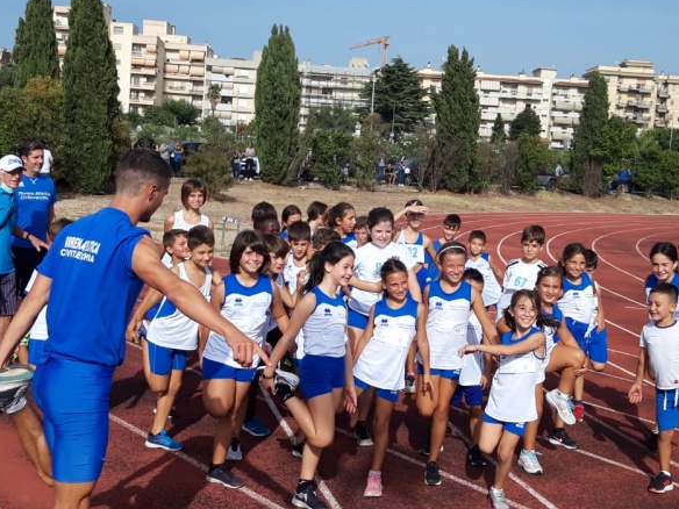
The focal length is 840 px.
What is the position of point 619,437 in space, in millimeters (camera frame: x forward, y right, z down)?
(7177, 2391, 1564)

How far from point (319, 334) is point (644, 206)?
134 feet

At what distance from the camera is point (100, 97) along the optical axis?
26.9 meters

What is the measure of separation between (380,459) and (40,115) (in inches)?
856

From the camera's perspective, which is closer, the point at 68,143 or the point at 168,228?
the point at 168,228

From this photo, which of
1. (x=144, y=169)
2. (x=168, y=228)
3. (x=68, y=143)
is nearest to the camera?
(x=144, y=169)

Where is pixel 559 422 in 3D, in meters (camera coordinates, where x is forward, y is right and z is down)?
(6.89, 1.81, 1.38)

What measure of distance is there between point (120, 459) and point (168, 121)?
75.7 metres

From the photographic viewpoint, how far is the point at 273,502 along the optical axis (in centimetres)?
525

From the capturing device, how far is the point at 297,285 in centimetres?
655

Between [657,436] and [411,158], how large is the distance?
31.1m

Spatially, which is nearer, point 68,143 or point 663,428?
point 663,428

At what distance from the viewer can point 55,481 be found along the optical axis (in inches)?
136

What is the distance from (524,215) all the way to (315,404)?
29.3 m

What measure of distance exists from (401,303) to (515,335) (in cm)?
82

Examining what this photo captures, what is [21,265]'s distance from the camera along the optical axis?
711cm

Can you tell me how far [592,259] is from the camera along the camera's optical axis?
7.22m

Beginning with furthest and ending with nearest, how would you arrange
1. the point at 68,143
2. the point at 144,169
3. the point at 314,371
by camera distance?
the point at 68,143 > the point at 314,371 > the point at 144,169

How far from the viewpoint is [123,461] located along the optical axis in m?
5.72

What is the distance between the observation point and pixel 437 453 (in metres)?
5.79

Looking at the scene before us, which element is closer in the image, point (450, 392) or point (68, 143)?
point (450, 392)

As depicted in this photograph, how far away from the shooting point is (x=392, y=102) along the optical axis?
70348 mm

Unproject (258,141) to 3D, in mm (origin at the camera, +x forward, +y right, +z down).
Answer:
(32203, -3103, -4363)
